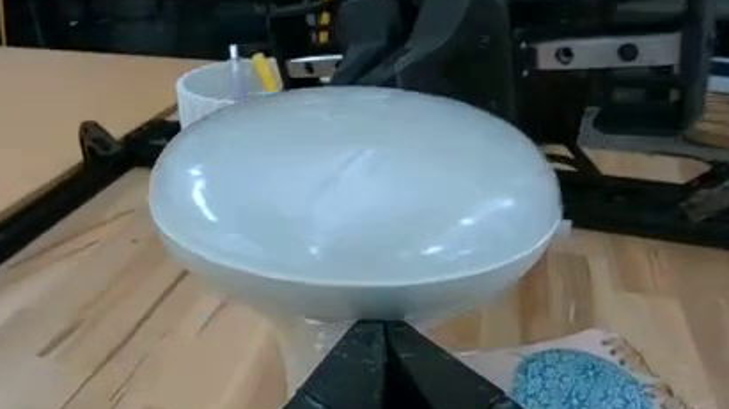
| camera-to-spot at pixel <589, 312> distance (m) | 0.398 |
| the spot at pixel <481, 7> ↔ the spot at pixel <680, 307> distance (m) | 0.300 |
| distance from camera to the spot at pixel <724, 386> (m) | 0.340 |
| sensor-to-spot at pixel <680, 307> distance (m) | 0.406 |
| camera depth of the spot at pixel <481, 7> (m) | 0.204 |
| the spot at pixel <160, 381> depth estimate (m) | 0.318 |
